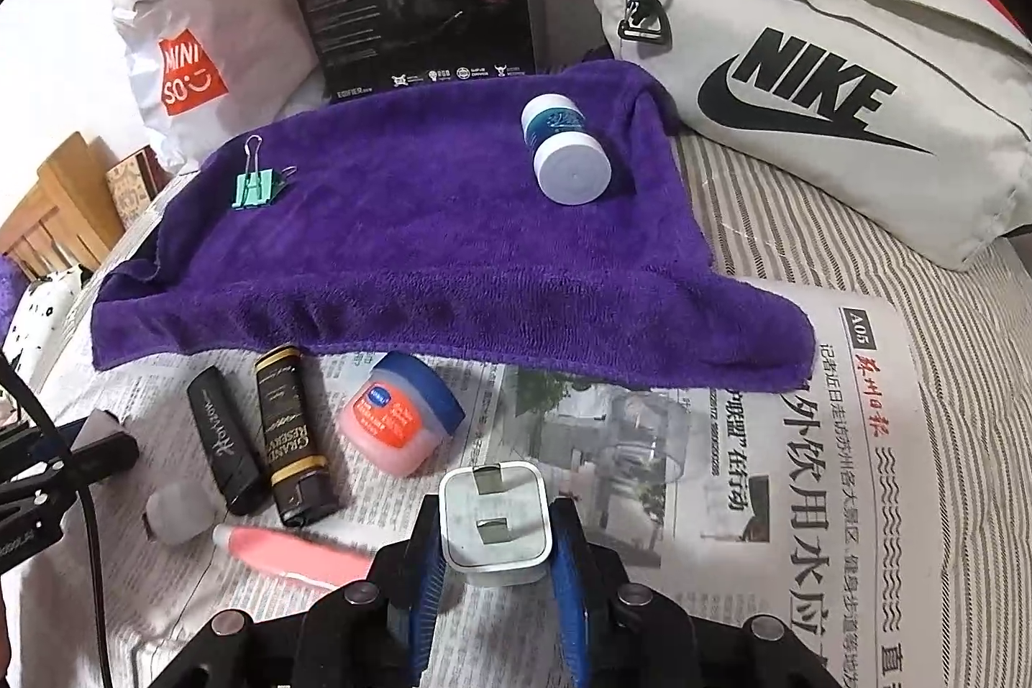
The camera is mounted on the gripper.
**Say how far the Vaseline jar located at (398, 423) is from the pink tube located at (289, 552).**
0.057 metres.

**Looking at the Vaseline jar, how wide is it?**
0.035 metres.

**For this photo, is the black tube located at (226, 448) or the white plug adapter closer to the camera?**
The white plug adapter.

